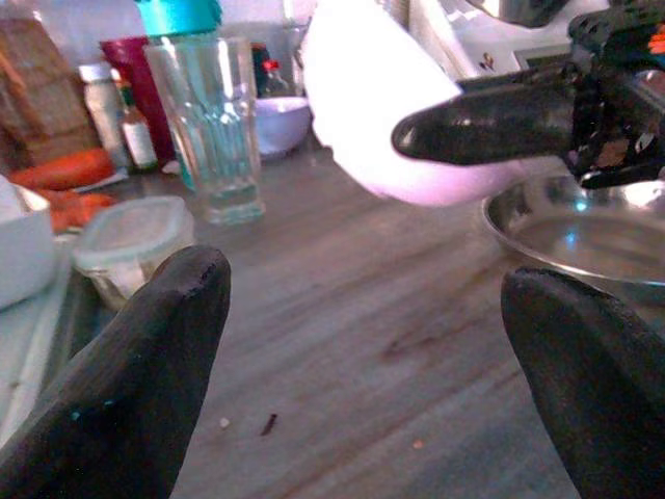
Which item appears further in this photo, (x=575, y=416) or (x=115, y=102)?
(x=115, y=102)

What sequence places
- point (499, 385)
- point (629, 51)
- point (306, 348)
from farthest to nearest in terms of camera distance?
1. point (306, 348)
2. point (499, 385)
3. point (629, 51)

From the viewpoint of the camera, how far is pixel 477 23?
534 mm

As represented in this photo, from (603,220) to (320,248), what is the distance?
0.19m

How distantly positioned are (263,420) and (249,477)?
0.083ft

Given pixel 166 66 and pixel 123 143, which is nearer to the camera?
pixel 166 66

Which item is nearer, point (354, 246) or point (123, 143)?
point (354, 246)

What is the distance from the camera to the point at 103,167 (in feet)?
1.63

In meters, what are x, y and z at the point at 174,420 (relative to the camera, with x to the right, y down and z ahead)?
(-0.027, 0.028, 0.068)

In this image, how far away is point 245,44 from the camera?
32.8cm

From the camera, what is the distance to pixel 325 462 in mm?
157

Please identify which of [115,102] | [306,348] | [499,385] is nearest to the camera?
[499,385]

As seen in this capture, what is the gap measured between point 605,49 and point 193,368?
154mm

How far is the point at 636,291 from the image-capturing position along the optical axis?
0.20 m

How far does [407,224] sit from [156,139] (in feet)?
1.22

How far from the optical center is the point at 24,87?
0.46 metres

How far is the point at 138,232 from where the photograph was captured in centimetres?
25.6

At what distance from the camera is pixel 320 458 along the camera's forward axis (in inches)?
6.26

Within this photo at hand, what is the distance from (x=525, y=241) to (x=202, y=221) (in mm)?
261

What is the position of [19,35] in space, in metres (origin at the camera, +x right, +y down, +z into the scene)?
(-0.346, -0.232, 0.456)

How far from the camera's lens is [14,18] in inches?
17.96

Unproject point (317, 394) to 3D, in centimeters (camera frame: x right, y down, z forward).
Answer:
(-0.9, 6.4, 18.7)

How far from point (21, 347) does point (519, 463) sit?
0.23m
